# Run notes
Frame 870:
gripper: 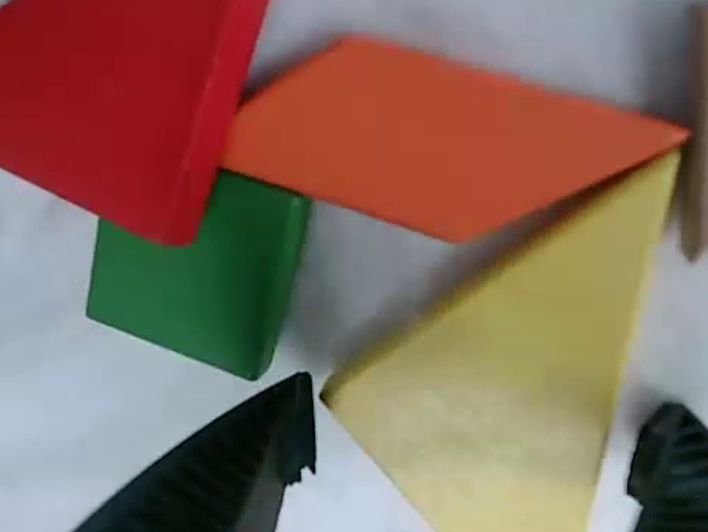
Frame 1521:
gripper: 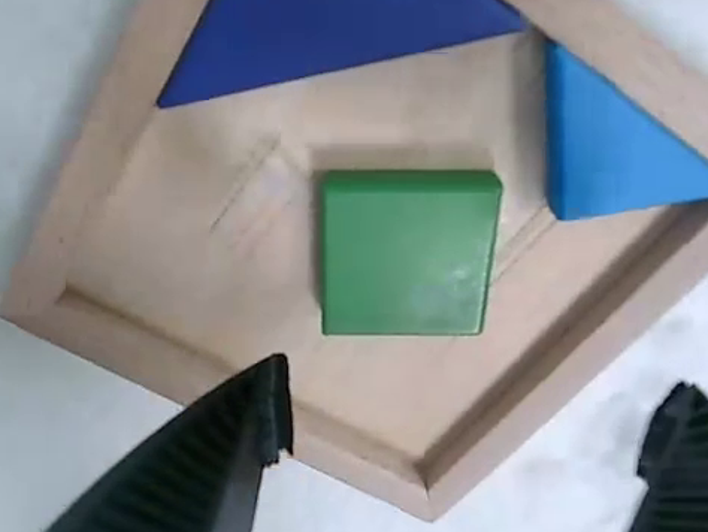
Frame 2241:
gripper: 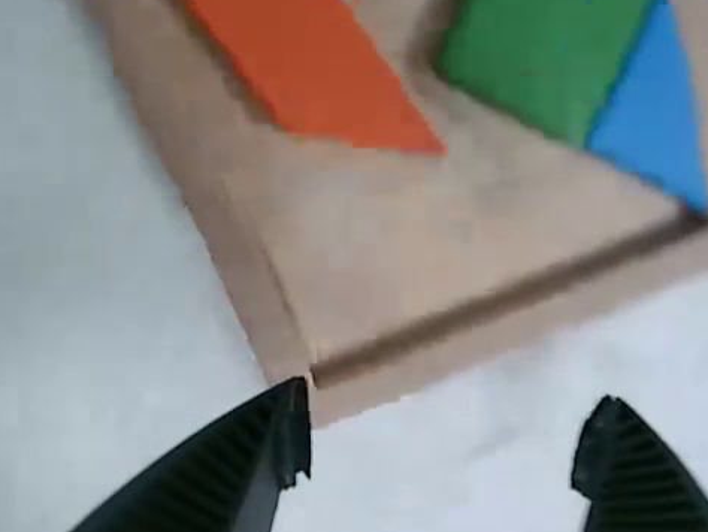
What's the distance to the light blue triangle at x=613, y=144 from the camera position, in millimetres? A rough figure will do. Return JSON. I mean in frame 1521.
{"value_mm": 131}
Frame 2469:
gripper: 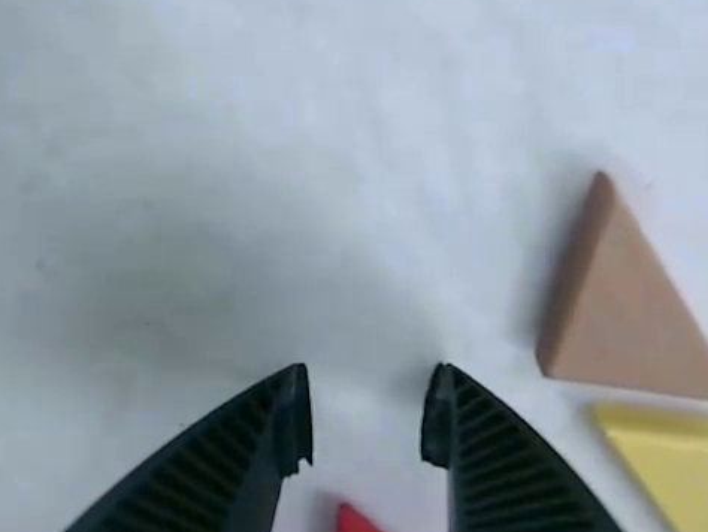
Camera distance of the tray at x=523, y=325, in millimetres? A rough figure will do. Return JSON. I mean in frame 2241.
{"value_mm": 166}
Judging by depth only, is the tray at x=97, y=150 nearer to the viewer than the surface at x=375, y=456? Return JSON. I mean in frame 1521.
{"value": true}
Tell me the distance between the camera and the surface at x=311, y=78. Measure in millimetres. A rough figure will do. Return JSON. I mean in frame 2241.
{"value_mm": 143}
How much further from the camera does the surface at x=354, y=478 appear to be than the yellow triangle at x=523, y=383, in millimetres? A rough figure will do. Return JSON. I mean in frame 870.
{"value_mm": 24}
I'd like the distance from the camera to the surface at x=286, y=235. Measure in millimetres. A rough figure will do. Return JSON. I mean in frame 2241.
{"value_mm": 152}
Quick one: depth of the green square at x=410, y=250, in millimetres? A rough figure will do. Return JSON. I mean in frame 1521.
{"value_mm": 143}
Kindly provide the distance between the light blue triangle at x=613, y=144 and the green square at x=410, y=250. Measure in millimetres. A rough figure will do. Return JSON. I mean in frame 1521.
{"value_mm": 44}
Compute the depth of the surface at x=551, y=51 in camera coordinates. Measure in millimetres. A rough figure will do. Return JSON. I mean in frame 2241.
{"value_mm": 146}
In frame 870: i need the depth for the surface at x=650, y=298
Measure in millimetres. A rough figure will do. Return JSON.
{"value_mm": 108}
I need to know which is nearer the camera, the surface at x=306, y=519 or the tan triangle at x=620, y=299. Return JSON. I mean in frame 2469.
{"value": "tan triangle at x=620, y=299"}
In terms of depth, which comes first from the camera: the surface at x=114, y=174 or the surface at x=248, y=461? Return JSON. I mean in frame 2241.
{"value": "surface at x=248, y=461"}
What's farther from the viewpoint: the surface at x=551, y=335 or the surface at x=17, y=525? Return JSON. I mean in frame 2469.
{"value": "surface at x=17, y=525"}
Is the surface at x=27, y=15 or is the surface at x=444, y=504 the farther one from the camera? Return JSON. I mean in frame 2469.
{"value": "surface at x=444, y=504"}
